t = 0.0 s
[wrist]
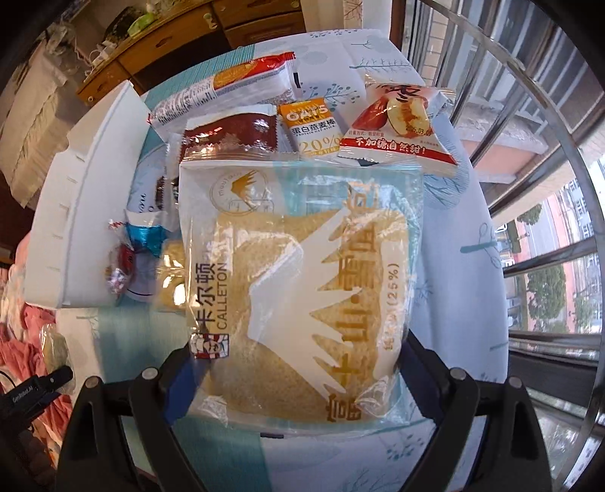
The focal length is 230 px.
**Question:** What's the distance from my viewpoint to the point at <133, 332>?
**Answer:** 181 millimetres

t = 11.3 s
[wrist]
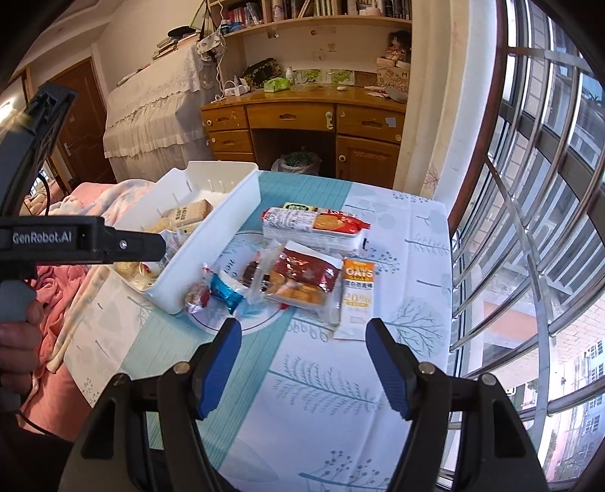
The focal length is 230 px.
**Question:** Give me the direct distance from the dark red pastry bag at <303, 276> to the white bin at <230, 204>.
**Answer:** 173 millimetres

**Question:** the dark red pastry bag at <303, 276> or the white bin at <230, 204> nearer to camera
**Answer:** the dark red pastry bag

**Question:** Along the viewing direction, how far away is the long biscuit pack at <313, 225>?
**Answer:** 315 millimetres

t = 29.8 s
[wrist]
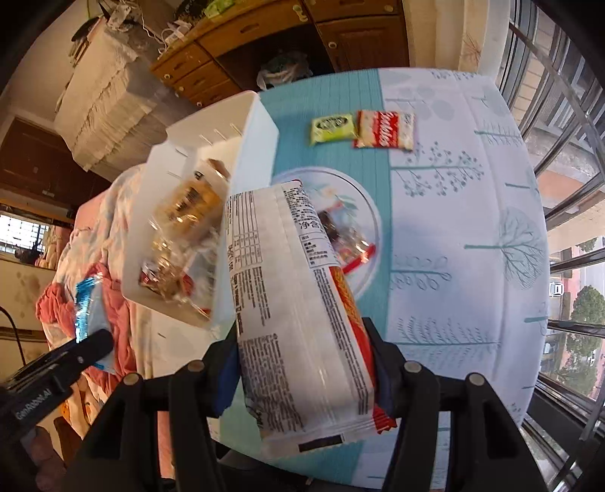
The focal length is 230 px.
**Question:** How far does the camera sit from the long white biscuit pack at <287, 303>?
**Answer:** 101 millimetres

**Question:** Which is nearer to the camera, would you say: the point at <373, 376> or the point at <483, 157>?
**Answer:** the point at <373, 376>

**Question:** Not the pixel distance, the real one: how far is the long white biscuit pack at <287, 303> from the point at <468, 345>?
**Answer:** 212 millimetres

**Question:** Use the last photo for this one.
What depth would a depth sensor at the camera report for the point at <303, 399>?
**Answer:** 78 millimetres

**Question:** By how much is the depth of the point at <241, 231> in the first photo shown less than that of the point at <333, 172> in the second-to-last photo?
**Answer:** 1333 millimetres

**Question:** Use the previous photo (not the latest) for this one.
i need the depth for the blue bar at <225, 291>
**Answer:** 291 millimetres

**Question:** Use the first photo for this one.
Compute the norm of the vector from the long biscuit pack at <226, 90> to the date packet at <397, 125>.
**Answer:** 139 millimetres

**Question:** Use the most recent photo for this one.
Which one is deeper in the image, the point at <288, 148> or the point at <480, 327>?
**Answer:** the point at <288, 148>

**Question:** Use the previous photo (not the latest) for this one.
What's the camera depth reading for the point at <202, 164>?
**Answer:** 449 millimetres

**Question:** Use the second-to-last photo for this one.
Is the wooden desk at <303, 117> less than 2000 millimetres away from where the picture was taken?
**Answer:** yes

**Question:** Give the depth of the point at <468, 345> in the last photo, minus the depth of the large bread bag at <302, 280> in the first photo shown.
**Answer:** 94 millimetres

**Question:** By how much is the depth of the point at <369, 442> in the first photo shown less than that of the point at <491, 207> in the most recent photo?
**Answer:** 60 millimetres

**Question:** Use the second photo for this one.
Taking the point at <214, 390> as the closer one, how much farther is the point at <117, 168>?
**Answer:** 1486 millimetres

